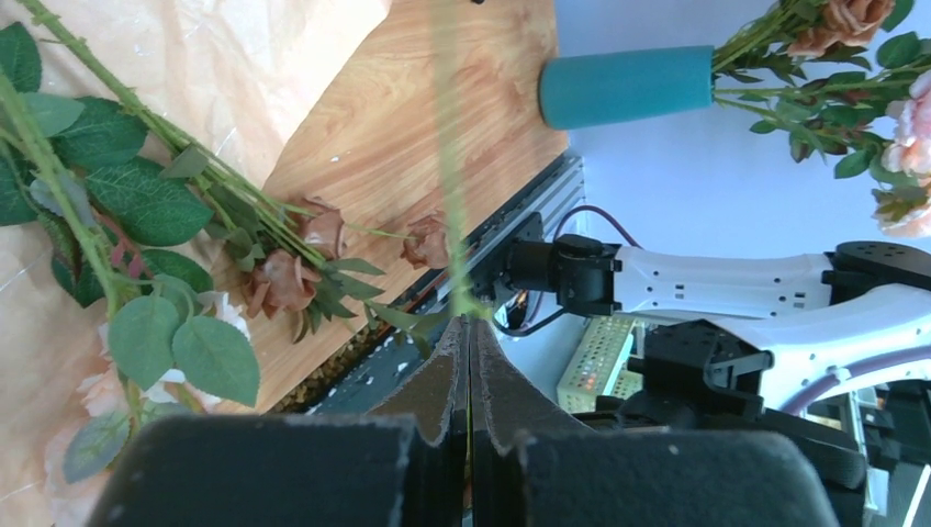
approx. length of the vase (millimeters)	214
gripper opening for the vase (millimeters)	86
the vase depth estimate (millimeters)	606
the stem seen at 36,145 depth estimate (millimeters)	197
